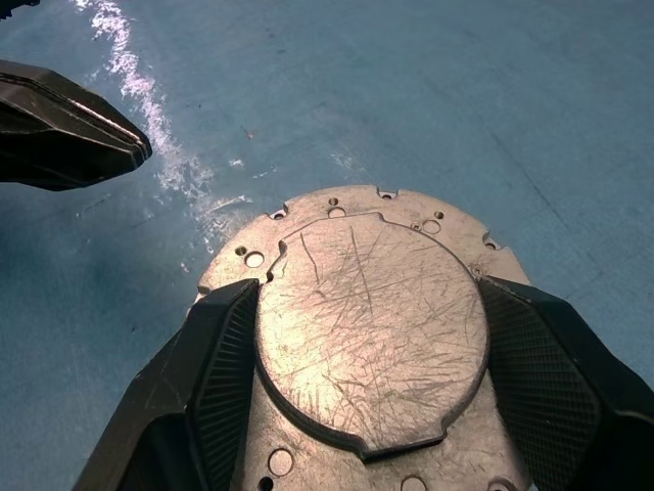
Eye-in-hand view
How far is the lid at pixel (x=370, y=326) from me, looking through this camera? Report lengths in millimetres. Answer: Roughly 93 mm.
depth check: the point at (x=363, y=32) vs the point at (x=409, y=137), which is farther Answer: The point at (x=363, y=32).
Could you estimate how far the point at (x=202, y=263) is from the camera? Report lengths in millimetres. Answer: Roughly 165 mm.
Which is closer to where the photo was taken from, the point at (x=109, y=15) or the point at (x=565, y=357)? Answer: The point at (x=565, y=357).
